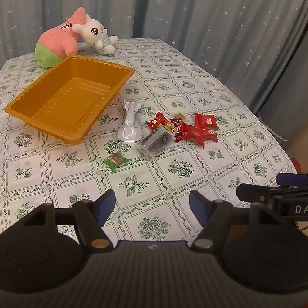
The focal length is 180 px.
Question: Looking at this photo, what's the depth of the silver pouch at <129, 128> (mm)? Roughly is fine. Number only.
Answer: 374

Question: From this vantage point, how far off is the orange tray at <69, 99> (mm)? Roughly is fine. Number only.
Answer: 406

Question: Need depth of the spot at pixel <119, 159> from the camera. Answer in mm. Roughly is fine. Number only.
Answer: 322

